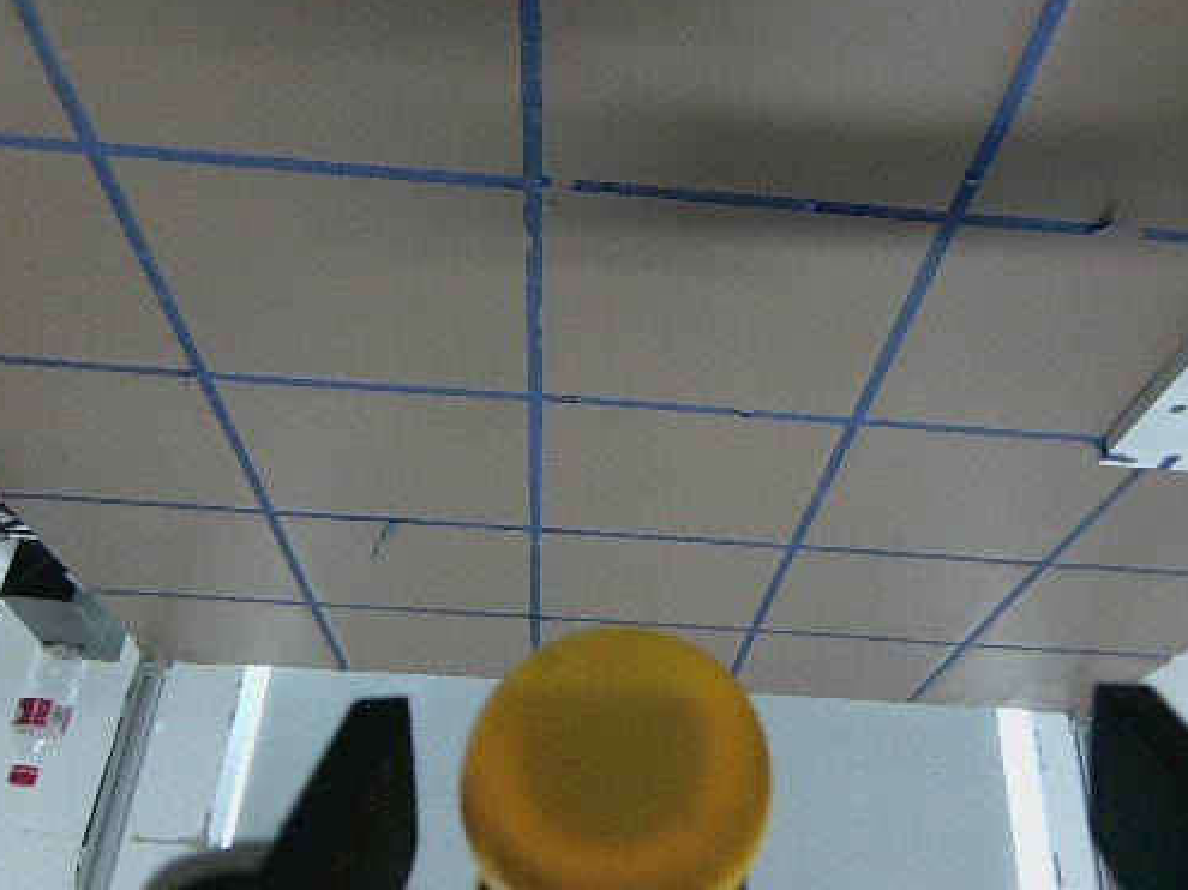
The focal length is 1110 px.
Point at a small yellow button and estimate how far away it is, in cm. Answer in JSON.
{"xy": [618, 756], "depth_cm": 13.5}
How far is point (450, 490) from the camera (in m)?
0.951
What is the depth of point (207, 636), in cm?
129.4
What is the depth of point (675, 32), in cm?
52.8
